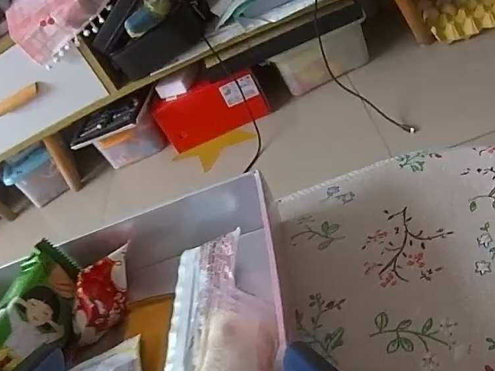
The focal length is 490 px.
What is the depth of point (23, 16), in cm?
88.8
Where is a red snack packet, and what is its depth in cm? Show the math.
Position in the image: (101, 283)
Edges: (75, 293), (126, 293)
Size in the image = 126 − 75 = 51 px
Physical size ≈ 3.3 cm
Distance from the camera = focal length × physical size / size in the image = 490 × 3.3 / 51 = 31.7 cm
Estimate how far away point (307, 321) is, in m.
0.259
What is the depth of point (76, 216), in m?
1.121
